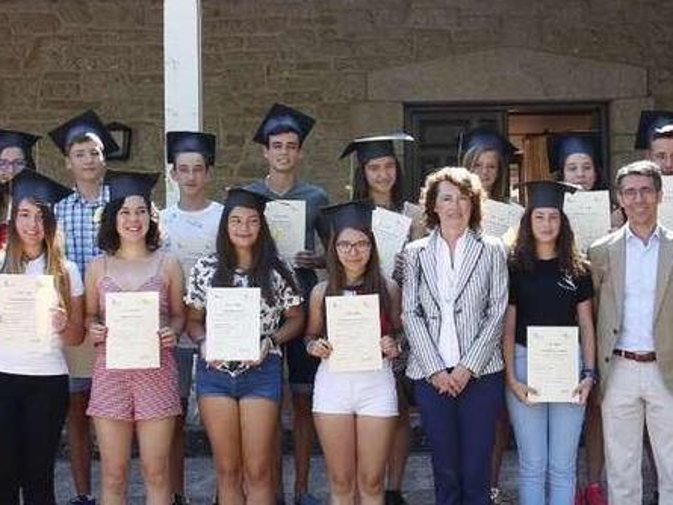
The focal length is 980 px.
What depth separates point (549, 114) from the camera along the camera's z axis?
31.1ft

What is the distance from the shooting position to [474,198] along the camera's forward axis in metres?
4.18

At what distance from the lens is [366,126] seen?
898 centimetres

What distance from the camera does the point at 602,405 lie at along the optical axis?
13.8ft

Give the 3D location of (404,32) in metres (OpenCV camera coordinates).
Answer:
(0.63, -2.03, 9.02)

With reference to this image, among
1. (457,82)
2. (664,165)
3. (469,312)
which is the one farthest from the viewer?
(457,82)

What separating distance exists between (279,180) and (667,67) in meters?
5.31

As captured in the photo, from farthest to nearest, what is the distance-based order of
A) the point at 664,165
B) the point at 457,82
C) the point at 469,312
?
1. the point at 457,82
2. the point at 664,165
3. the point at 469,312

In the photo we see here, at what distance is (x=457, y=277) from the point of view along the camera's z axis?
4095 millimetres

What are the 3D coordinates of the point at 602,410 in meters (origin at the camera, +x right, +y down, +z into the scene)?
(1.16, 0.69, 4.22)

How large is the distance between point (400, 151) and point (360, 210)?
4.59 meters

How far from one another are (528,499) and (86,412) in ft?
6.64

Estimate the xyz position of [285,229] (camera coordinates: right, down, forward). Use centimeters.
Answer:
(-24, -11, 477)

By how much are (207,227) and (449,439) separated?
1.60 metres

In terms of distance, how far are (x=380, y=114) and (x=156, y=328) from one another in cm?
518

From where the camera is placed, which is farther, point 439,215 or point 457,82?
point 457,82

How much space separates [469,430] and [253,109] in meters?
5.55

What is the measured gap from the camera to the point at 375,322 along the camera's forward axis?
13.5ft

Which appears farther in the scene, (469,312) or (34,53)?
(34,53)

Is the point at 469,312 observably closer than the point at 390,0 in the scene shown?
Yes

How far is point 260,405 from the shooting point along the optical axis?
423 cm

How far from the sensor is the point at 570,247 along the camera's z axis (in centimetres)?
418

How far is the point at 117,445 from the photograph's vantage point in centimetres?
424
